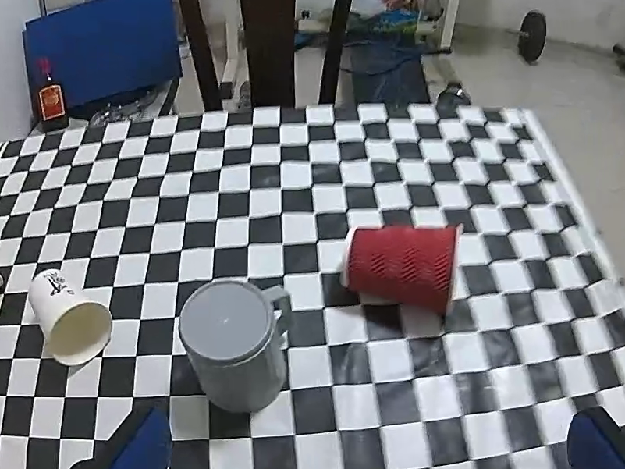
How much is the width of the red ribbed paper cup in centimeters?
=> Around 7.3 centimeters
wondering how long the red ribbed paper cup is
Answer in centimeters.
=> Around 10.5 centimeters
